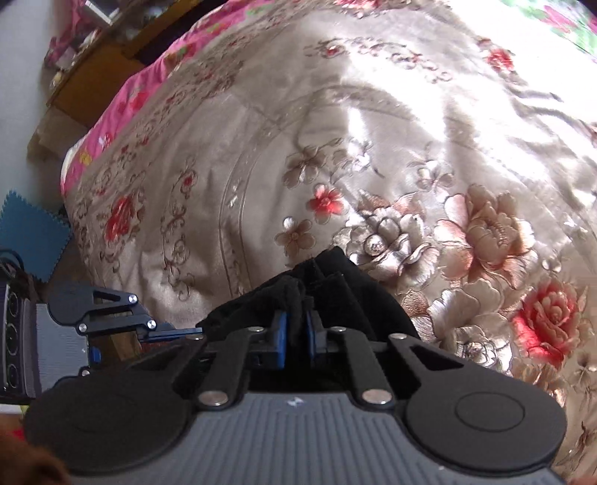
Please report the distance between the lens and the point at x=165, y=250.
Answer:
From where the picture was taken, the point at x=165, y=250 is about 364 millimetres away.
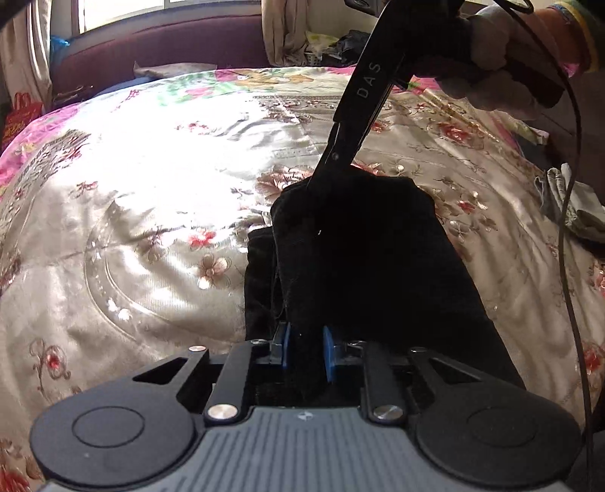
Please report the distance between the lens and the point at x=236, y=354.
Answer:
From where the picture was taken, the point at x=236, y=354 is about 93 millimetres away.
